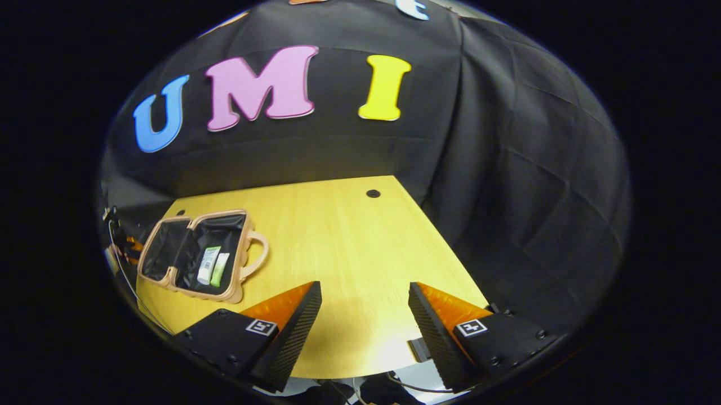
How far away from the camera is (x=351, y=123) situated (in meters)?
0.568

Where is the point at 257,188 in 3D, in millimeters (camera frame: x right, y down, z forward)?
(-439, -94, 671)

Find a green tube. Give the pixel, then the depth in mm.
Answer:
(219, 269), 334 mm

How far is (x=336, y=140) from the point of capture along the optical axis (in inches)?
23.81

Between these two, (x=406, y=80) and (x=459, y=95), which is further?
(x=459, y=95)

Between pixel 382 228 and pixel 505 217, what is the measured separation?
57.3 centimetres

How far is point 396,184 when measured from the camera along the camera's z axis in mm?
781

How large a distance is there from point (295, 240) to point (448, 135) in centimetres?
81.6

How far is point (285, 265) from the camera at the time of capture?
1.338 ft

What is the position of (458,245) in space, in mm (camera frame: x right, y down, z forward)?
(541, 238, 870)

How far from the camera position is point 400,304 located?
33.9 centimetres

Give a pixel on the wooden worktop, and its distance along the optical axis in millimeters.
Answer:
(349,236), 513 millimeters

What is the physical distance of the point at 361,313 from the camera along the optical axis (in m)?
0.319

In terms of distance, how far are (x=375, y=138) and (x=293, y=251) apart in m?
0.537

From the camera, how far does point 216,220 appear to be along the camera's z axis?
433 millimetres

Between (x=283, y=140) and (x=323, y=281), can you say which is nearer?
(x=323, y=281)

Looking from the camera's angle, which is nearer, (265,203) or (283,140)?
(283,140)

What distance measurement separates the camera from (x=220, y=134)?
406 millimetres

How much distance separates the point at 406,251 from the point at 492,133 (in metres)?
0.654

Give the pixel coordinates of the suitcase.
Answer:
(194, 256)
